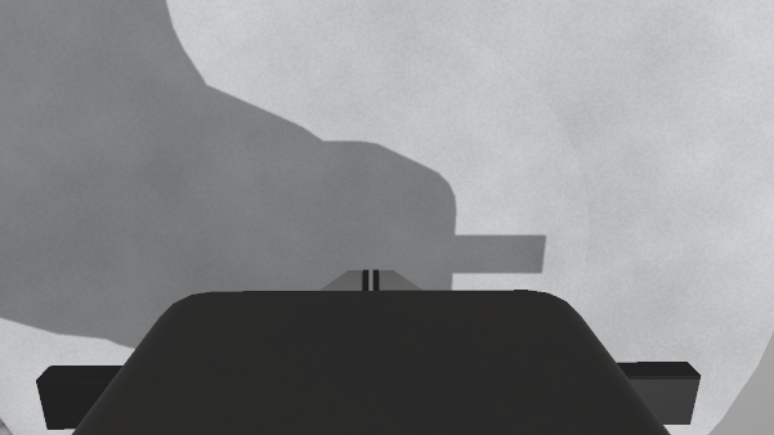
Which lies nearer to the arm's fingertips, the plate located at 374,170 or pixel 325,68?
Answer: The plate.
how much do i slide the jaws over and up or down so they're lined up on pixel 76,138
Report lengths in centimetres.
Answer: 8.2 cm to the left and 4.1 cm up.
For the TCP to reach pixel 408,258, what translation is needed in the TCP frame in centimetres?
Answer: 1.2 cm to the right, 0.3 cm up and 1.2 cm forward.
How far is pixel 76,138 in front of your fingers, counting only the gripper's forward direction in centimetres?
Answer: 0.6 cm.
